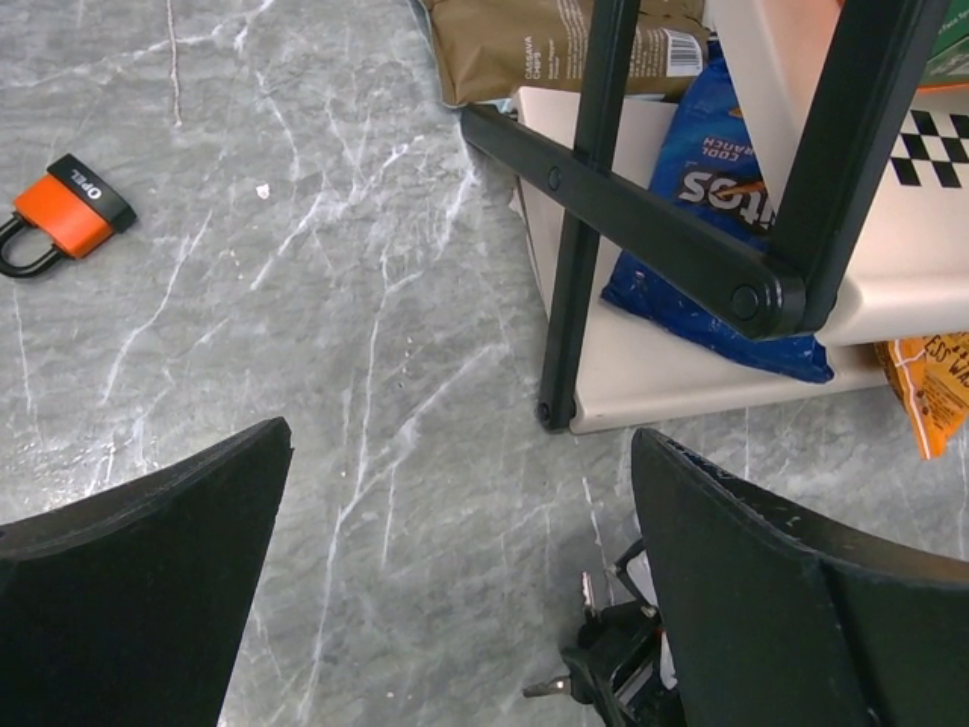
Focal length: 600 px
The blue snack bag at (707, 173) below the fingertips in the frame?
No.
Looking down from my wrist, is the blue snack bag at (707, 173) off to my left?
No.
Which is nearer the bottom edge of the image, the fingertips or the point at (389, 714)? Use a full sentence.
The point at (389, 714) is nearer the bottom of the image than the fingertips.
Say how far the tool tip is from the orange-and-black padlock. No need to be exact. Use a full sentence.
The orange-and-black padlock sits 12 inches from the gripper's fingertips.
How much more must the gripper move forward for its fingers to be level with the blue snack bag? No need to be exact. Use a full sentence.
For the fingertips to be even with the blue snack bag, the arm must advance 12 inches.
